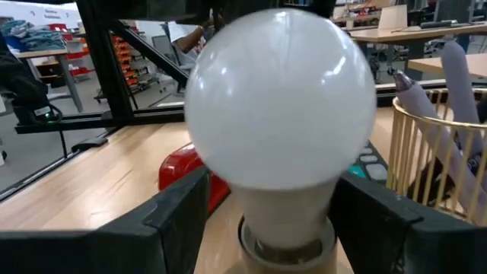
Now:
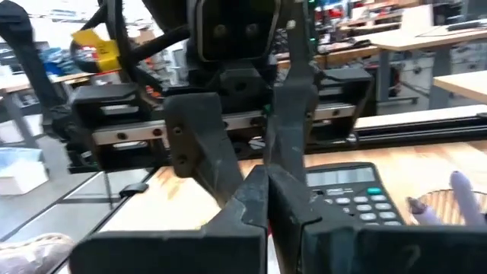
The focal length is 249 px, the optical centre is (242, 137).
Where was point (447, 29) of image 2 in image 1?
[421, 27]
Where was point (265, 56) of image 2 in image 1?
moved
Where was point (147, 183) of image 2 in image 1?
[106, 138]
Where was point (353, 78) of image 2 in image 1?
moved
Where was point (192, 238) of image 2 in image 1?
on the gripper
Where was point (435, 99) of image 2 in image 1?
hidden
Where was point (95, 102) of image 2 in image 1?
moved
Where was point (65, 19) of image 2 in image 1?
out of view
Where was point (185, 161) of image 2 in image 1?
moved
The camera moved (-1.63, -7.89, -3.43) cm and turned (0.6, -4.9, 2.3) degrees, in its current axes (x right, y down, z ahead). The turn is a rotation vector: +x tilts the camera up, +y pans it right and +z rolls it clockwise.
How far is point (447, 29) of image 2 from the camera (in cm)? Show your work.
Same point in image 1: (421, 27)
Lens distortion: small
With the camera's turn undone = (421, 27) rotated by (-0.6, 4.9, -2.3) degrees = (450, 15)
Disparity in y = 15 - 29 = -14 px
Pixels from centre = 15 - 137 = -122 px
Depth = (focal length * move down - pixels from centre * move ahead) / disparity = (249 * (-7.89) - (-122) * (-3.43)) / (-14) = (-1964.61 - 418.46) / (-14) = -2383.07 / (-14) = 170.2 cm
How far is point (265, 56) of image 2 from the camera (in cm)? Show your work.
Same point in image 1: it moved, so can't triangulate
Depth by eye ≈ 15.5 cm
